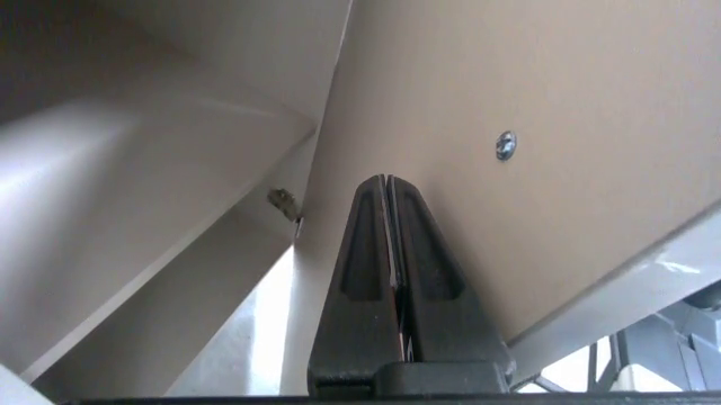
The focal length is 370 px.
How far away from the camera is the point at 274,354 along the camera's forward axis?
2.161ft

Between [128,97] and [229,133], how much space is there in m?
0.110

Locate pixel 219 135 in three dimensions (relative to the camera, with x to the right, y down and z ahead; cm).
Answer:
(-15.3, -7.8, 39.8)

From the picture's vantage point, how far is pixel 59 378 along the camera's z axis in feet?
1.411

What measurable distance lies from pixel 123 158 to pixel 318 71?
224 mm

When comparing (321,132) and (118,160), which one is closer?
(118,160)

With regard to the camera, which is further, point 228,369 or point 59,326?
point 228,369

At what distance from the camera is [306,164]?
519 millimetres

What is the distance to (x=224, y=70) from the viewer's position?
0.466m

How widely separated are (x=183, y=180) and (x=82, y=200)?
7.9 cm

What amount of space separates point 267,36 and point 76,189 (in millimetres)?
252

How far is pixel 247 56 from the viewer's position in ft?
1.457

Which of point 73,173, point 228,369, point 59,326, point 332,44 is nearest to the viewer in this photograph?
point 59,326

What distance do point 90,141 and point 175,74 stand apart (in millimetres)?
142

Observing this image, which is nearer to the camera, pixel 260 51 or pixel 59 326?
pixel 59 326

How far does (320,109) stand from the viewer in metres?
0.458

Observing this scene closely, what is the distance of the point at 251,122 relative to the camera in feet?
1.409

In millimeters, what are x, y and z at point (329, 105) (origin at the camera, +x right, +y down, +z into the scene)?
(-36, -120, 433)

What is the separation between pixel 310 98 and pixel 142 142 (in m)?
0.194

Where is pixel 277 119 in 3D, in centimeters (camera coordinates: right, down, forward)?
(-10.0, -10.7, 44.8)

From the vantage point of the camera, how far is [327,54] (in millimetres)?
409

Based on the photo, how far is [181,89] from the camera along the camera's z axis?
1.390 ft

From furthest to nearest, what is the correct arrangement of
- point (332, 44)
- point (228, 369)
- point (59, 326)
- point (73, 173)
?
1. point (228, 369)
2. point (332, 44)
3. point (73, 173)
4. point (59, 326)
